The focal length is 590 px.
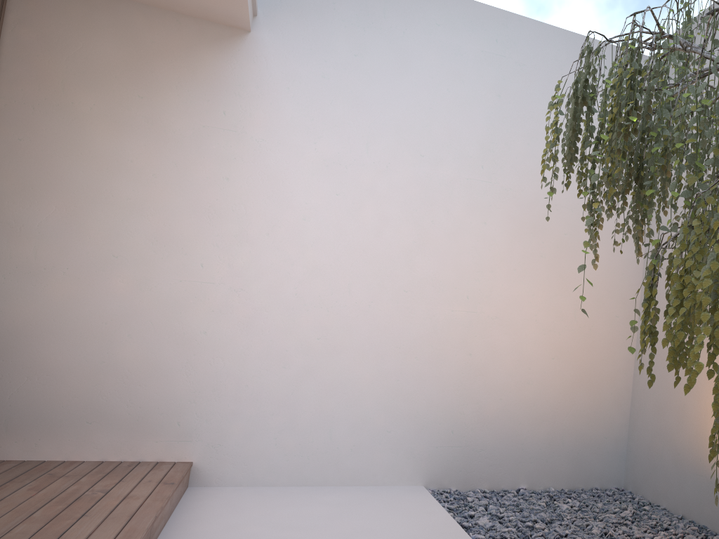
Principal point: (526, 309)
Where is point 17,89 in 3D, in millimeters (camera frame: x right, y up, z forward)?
(-2604, 1117, 2998)

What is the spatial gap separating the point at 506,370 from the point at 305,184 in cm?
173

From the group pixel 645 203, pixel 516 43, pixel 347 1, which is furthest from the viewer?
pixel 516 43

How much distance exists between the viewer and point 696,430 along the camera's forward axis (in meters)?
3.63

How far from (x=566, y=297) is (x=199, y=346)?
2284 mm

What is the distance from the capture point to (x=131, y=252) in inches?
125

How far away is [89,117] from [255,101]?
0.81 m

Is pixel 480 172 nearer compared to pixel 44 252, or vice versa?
pixel 44 252

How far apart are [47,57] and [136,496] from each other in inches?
91.5

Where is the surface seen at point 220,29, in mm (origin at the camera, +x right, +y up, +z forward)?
(-1769, 1592, 3359)

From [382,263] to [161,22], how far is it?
1777 mm

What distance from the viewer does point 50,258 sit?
9.94 ft

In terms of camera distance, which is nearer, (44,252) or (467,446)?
(44,252)

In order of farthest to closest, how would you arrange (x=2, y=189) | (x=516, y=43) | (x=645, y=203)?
(x=516, y=43), (x=2, y=189), (x=645, y=203)

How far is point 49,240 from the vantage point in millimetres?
3030

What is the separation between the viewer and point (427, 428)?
3.75 meters

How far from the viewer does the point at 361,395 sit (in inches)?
142

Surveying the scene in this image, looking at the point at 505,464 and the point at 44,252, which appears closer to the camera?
the point at 44,252

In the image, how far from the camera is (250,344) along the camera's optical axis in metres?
3.37

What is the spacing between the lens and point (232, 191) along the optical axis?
3360mm

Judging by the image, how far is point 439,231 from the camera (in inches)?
150

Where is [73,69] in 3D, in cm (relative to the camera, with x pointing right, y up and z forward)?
(-239, 125, 309)

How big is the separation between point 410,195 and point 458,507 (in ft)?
6.35
